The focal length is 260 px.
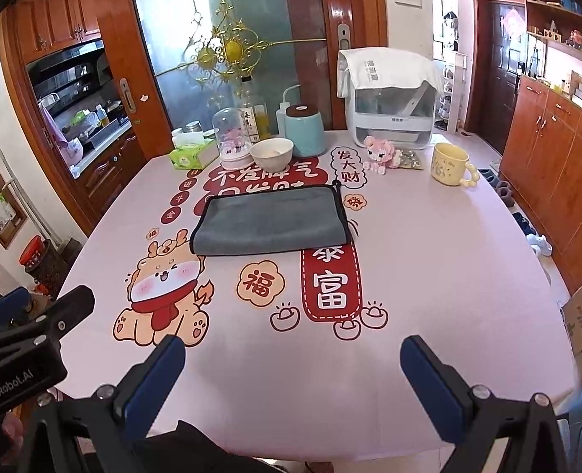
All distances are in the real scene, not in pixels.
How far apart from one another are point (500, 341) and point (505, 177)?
2.193 metres

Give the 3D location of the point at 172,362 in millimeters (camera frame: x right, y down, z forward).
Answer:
(-53, 55, 95)

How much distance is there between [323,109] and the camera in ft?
2.634

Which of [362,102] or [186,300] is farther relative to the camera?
[362,102]

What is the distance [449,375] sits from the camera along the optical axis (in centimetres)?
7.2

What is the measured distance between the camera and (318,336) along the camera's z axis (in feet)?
1.110

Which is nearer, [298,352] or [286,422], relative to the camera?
[286,422]

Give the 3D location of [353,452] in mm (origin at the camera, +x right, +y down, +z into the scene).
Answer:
(76, 255, 218)

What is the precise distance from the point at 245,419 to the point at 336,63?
91.4 centimetres

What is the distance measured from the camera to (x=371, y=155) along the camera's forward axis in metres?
0.590

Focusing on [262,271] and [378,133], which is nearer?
[262,271]

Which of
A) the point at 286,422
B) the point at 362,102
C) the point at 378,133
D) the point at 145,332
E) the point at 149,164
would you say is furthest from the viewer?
the point at 149,164

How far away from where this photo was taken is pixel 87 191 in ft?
4.028

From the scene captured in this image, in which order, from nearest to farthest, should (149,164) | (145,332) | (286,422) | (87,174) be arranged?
1. (286,422)
2. (145,332)
3. (149,164)
4. (87,174)

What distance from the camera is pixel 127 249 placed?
530 millimetres

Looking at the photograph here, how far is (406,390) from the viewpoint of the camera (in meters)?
0.263

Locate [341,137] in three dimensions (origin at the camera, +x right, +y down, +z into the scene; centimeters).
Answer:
(16.3, -32.5, 77.8)

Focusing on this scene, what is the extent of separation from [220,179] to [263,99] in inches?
12.62

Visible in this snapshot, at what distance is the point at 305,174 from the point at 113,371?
60.3 cm

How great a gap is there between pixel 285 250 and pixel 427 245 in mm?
264

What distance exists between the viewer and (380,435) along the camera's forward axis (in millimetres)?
227

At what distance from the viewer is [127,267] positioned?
0.487 meters

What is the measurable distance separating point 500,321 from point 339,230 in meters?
0.328
